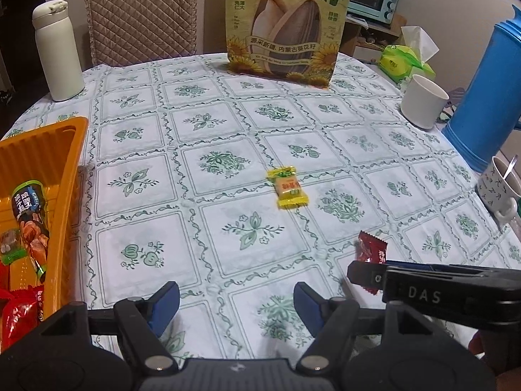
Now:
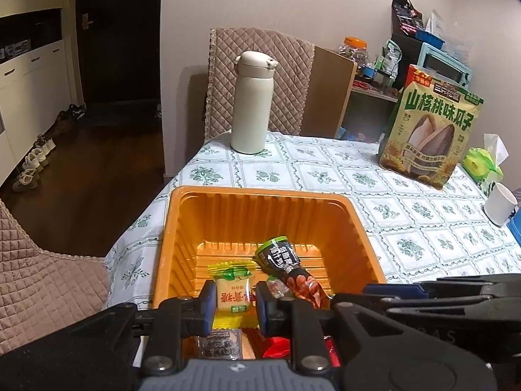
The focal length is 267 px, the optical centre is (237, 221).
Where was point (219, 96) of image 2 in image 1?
[102, 48]
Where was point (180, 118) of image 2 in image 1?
hidden
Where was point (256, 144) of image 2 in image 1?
[68, 88]
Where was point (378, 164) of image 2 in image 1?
[226, 71]
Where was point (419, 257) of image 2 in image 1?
[234, 174]
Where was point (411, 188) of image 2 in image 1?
[269, 88]
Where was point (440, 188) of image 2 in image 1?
[325, 85]
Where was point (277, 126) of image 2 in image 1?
hidden
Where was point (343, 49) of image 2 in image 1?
out of view
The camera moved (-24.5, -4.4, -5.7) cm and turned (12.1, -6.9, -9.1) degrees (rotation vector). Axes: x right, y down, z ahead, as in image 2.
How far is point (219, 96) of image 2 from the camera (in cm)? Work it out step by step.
Match in image 1: (102, 48)
Lens distortion: too large to triangulate
Depth by eye ~ 100.1 cm
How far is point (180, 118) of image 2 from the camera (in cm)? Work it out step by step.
Match in image 1: hidden, so can't triangulate
Depth by eye ~ 128.9 cm
